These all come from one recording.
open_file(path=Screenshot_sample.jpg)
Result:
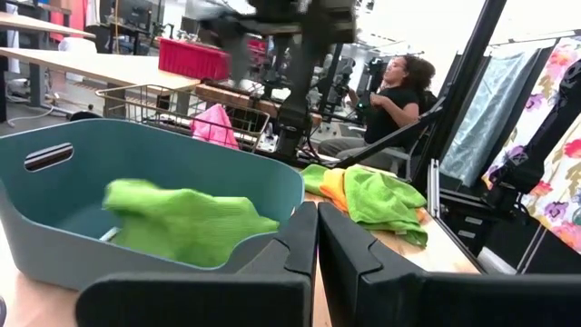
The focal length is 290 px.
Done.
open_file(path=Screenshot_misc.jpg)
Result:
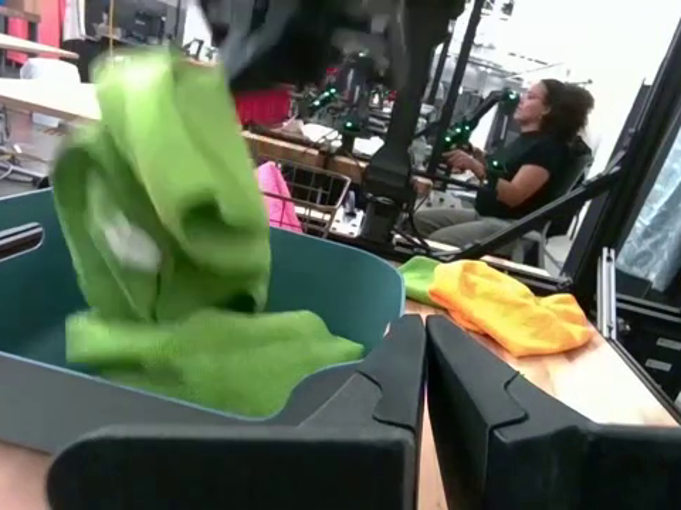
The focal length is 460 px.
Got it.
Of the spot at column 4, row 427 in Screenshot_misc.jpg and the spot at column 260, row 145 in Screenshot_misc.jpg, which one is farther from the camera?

the spot at column 260, row 145 in Screenshot_misc.jpg

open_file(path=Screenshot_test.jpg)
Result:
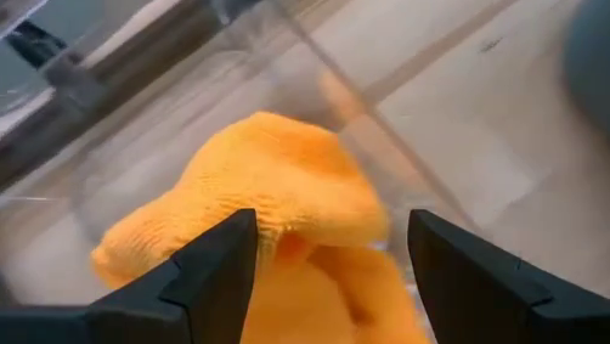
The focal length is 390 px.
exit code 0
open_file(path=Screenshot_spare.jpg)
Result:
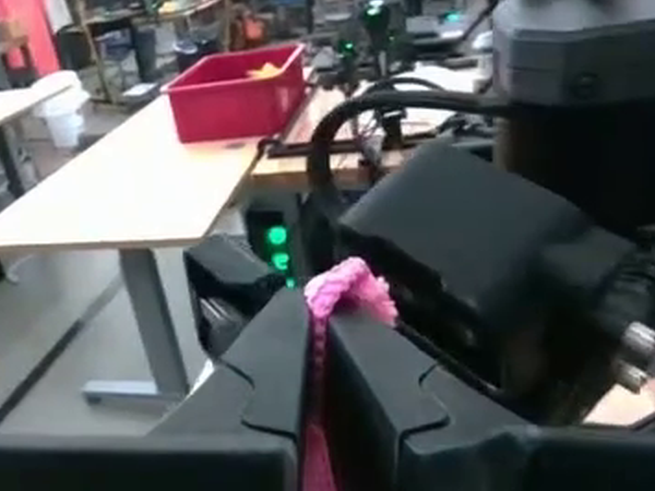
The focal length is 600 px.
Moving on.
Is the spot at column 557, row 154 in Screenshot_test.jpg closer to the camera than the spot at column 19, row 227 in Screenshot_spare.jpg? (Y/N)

Y

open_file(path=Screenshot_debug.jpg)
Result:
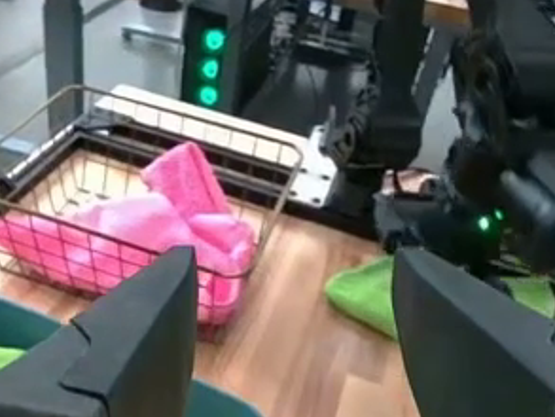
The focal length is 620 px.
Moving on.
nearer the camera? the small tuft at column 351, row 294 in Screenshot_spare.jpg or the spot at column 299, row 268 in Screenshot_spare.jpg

the small tuft at column 351, row 294 in Screenshot_spare.jpg

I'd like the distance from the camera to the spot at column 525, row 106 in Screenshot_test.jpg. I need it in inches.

8.6 in

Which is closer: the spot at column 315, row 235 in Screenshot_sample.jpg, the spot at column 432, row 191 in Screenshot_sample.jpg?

the spot at column 315, row 235 in Screenshot_sample.jpg

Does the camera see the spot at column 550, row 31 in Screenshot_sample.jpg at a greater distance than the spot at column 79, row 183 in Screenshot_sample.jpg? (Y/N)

Y

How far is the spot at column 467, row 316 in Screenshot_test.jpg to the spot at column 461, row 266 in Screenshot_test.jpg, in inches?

0.4 in

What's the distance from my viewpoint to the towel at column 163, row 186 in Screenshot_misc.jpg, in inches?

9.2 in

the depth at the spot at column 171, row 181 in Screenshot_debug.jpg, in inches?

27.2 in

